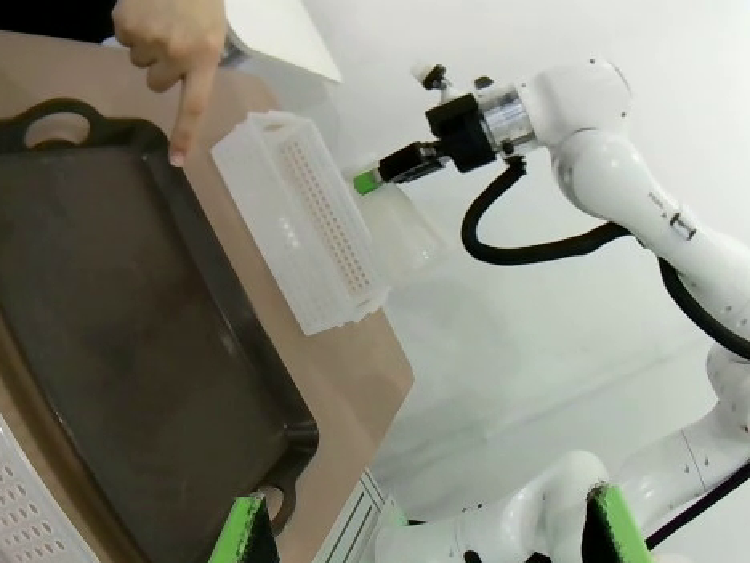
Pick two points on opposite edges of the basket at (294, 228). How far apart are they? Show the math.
Real size: about 28.7 cm
Opposite edges: (250, 115), (358, 320)
Size in the image = sqrt((358 - 250)^2 + (320 - 115)^2) = 232 px
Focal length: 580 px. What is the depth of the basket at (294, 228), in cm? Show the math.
Depth = focal length * real size / size in the image = 580 * 28.7 / 232 = 71.8 cm
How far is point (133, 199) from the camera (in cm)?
50.6
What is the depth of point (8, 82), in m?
0.393
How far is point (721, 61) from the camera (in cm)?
119.7
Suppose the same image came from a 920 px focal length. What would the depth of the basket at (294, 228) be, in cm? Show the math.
Depth = focal length * real size / size in the image = 920 * 28.7 / 232 = 113.8 cm
